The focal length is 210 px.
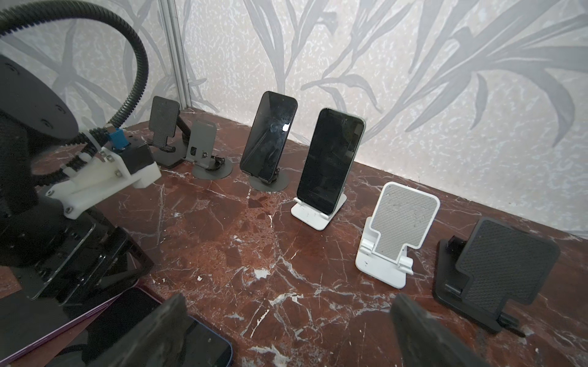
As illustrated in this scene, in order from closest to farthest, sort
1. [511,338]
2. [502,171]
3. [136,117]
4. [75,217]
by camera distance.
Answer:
[75,217], [511,338], [502,171], [136,117]

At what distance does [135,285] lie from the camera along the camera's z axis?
24.6cm

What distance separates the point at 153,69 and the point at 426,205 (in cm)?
80.2

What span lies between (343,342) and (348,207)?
0.214 m

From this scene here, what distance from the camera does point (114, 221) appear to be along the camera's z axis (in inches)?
12.59

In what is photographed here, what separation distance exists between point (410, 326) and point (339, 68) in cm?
52.3

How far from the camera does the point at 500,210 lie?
459 mm

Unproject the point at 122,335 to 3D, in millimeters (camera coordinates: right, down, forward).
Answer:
(-164, 139, 205)

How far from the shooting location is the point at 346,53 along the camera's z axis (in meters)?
0.473

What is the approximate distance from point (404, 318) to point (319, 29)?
1.805 feet

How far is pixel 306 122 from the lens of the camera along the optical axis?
0.595m

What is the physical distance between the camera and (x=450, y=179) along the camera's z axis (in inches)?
19.03

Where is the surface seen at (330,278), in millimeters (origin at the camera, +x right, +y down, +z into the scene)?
(58, 118, 280)

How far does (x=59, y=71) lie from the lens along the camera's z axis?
48.3 centimetres

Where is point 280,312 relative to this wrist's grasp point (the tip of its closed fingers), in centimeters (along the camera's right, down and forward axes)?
(-0.8, 8.8, 14.7)

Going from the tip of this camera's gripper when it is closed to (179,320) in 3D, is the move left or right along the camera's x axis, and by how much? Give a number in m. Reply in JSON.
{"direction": "left", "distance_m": 0.047}

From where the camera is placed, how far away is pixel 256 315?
0.775 feet

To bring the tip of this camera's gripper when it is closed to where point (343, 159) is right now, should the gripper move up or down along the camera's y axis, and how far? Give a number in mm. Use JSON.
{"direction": "up", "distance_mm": 86}

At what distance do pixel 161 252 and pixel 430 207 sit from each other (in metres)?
0.358

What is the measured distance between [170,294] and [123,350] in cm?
21.5

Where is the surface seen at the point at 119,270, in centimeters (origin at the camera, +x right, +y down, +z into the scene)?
(-18.3, 8.7, 22.5)

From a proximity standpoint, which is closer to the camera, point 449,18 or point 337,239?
point 337,239

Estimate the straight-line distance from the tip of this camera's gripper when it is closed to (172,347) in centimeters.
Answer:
5.0

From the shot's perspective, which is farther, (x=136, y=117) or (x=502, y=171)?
(x=136, y=117)

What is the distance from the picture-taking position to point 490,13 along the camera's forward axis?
348mm

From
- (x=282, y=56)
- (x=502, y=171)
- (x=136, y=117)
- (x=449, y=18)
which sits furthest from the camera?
(x=136, y=117)

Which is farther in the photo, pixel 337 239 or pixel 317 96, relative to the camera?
pixel 317 96
